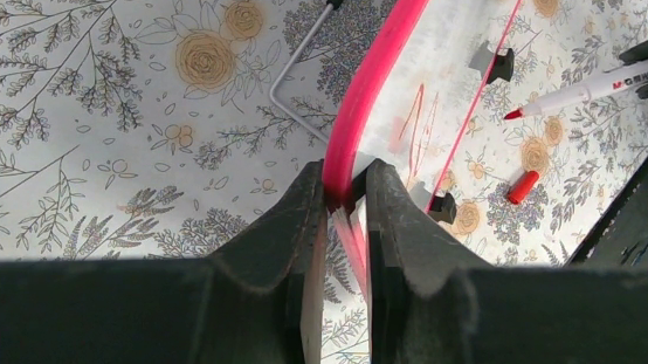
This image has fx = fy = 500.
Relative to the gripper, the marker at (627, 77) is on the right.
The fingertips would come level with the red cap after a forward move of six inches.
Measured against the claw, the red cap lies right.
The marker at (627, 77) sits eight inches from the camera.
